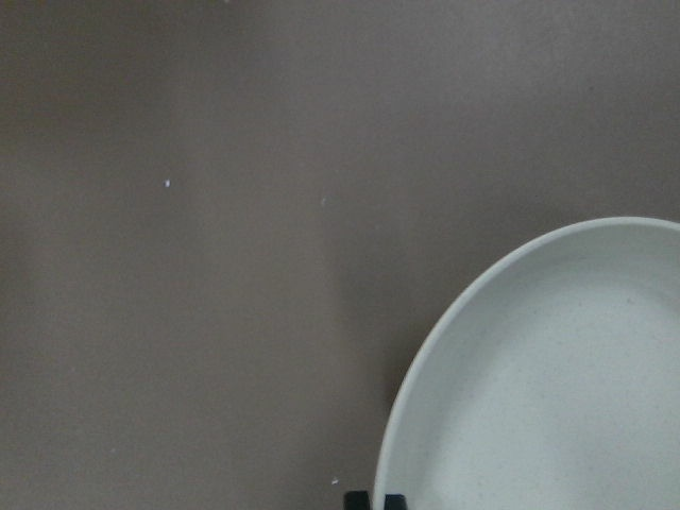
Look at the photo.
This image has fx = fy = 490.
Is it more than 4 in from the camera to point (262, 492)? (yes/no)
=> Yes
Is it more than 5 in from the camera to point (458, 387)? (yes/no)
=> Yes
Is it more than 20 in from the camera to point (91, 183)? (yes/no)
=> No
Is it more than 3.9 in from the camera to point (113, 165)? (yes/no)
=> Yes
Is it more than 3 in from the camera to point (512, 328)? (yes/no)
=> Yes
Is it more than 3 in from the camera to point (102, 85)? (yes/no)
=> Yes
